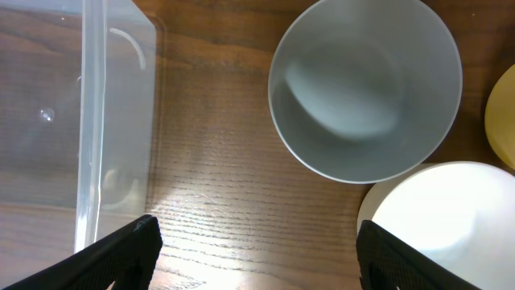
(1) If the smooth grey cup at 365,79 were removed, would the number of items to the right of the gripper, from the camera's view, go down?
1: no
2: yes
Solution: 2
(2) To centre the smooth grey cup at 365,79 in a zoomed-in view, which direction should the view window pan, right or left?
1: left
2: right
Solution: 2
(3) Of the two sideways gaps around the container at 54,97, is the gap to the left border the larger one?
1: yes
2: no
Solution: 2
